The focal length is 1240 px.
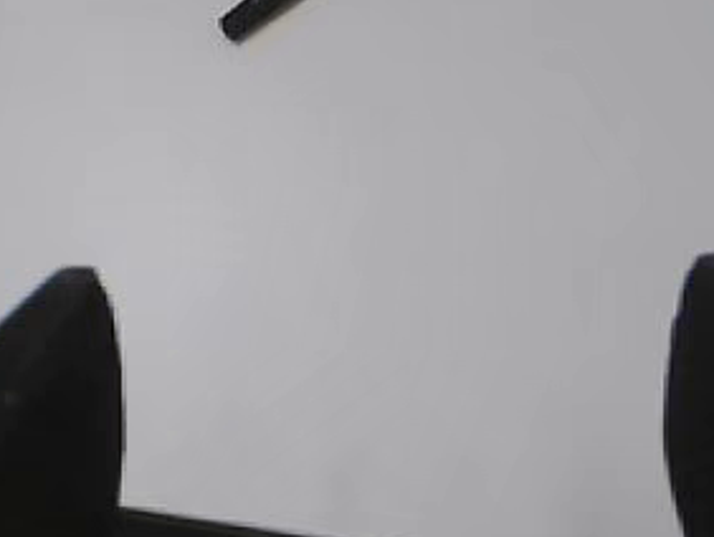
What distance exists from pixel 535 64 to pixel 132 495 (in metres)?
0.17

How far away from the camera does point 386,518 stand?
32.7cm

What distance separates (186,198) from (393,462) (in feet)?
0.31

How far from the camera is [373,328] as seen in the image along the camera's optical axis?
344mm

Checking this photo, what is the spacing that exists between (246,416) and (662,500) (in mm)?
109

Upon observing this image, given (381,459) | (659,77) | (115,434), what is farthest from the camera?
(659,77)

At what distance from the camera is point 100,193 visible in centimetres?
36.2

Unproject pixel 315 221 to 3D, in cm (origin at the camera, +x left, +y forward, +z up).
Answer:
(1.2, 35.6, 1.3)

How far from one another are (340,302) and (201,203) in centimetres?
5.0

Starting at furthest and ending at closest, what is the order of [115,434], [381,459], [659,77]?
1. [659,77]
2. [381,459]
3. [115,434]

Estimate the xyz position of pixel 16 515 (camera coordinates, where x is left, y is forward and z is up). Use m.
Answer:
(0.025, 0.096, -0.018)

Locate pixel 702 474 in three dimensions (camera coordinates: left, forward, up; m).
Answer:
(-0.031, 0.113, -0.018)

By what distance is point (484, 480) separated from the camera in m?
0.33

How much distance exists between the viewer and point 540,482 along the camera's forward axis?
1.077 ft

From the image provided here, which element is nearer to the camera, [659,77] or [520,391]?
[520,391]

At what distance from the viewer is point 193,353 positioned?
0.34 m

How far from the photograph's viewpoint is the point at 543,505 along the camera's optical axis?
1.070 ft

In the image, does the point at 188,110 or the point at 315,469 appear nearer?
the point at 315,469

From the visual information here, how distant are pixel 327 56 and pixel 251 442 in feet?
0.38

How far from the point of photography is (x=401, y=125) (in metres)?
0.37

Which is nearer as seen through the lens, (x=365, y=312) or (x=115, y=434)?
(x=115, y=434)

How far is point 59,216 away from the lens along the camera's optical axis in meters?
0.36
